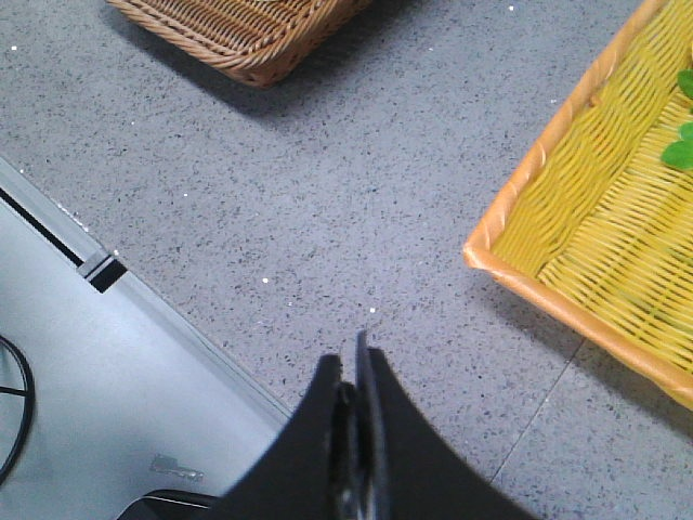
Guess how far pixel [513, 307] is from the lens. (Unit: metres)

0.327 m from the camera.

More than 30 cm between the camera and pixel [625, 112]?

Yes

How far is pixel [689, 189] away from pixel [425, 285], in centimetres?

About 18.6 cm.

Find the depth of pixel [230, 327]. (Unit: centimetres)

About 33.4 cm from the camera.

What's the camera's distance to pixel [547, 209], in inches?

12.3 in or so.

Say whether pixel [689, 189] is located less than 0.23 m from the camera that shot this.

No

